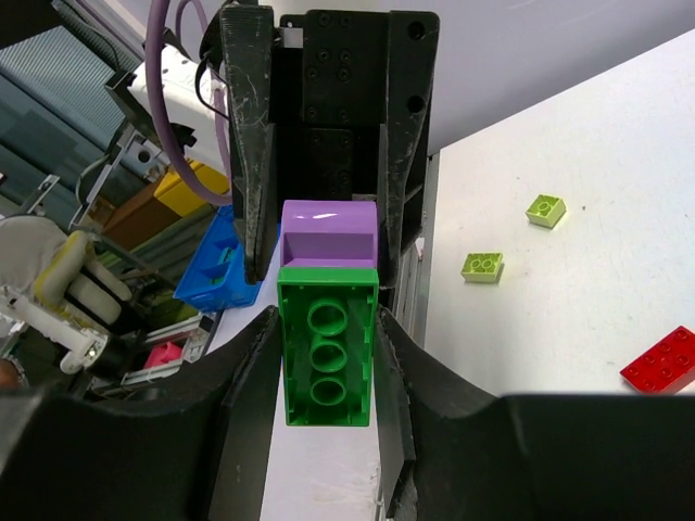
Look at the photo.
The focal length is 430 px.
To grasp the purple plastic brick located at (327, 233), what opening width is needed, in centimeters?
2.2 centimeters
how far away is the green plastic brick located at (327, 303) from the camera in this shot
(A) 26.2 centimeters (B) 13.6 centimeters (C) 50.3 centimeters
B
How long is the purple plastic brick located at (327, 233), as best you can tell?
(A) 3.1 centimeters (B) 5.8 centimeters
A
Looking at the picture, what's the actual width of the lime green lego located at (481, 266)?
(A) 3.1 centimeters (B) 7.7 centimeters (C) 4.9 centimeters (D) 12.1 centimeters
C
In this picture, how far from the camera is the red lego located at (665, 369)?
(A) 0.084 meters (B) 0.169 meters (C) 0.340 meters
C
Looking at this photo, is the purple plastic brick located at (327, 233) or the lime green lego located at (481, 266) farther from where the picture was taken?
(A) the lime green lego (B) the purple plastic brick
A
